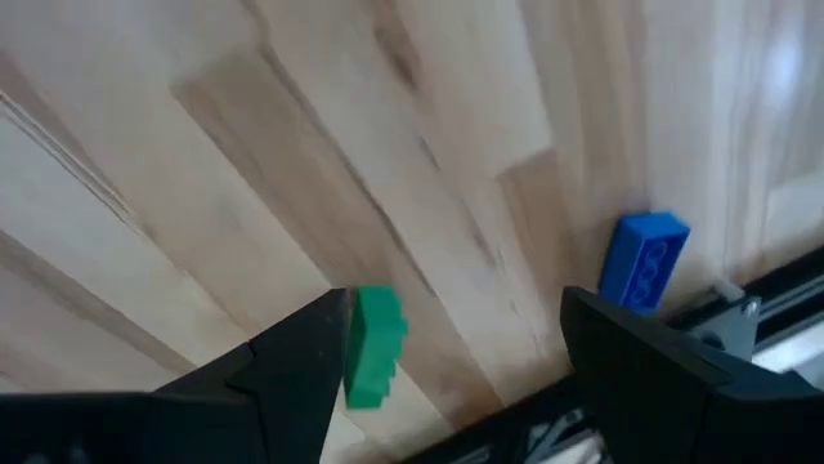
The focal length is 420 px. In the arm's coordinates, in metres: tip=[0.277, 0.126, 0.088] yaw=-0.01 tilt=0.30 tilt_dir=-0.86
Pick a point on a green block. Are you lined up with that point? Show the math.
Green block: pixel (379, 328)
Going straight down, the gripper lands at: (398, 154)
Offset right in the picture ~ -0.017 m
Offset up in the picture ~ -0.077 m
Picture right, in the arm's axes = (cos(yaw), sin(yaw)) = (cos(-0.01), sin(-0.01)) = (1.000, -0.010)
Picture up, in the arm's axes = (-sin(yaw), cos(yaw)) = (0.010, 1.000)
Move = offset right * picture right + offset up * picture up = -0.017 * (1.000, -0.010) + (-0.077) * (0.010, 1.000) = (-0.018, -0.077) m
New position = tip + move = (0.277, 0.126) + (-0.018, -0.077) = (0.259, 0.049) m
Distance to move = sqrt((-0.018)**2 + (-0.077)**2) = 0.079 m
Lined up (within 0.02 m)? 0.079 >= 0.02, so no
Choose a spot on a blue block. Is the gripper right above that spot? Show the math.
Blue block: pixel (650, 233)
Going straight down, the gripper lands at: (398, 154)
Offset right in the picture ~ 0.137 m
Offset up in the picture ~ -0.052 m
Picture right, in the arm's axes = (cos(yaw), sin(yaw)) = (cos(-0.01), sin(-0.01)) = (1.000, -0.010)
Picture up, in the arm's axes = (-sin(yaw), cos(yaw)) = (0.010, 1.000)
Move = offset right * picture right + offset up * picture up = 0.137 * (1.000, -0.010) + (-0.052) * (0.010, 1.000) = (0.136, -0.053) m
New position = tip + move = (0.277, 0.126) + (0.136, -0.053) = (0.413, 0.073) m
Distance to move = sqrt(0.136**2 + (-0.053)**2) = 0.146 m
Lined up (within 0.02 m)? 0.146 >= 0.02, so no
